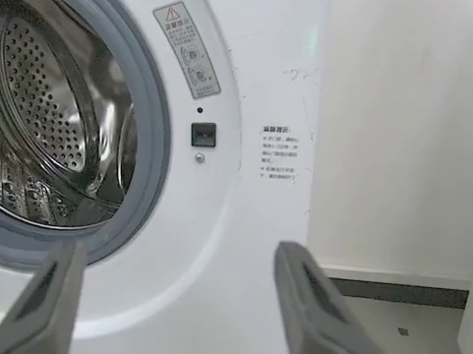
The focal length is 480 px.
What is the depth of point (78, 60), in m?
0.82
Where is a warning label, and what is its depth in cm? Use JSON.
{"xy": [174, 15], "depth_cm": 39.5}
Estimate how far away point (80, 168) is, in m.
0.91
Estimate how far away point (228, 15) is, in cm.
36.9
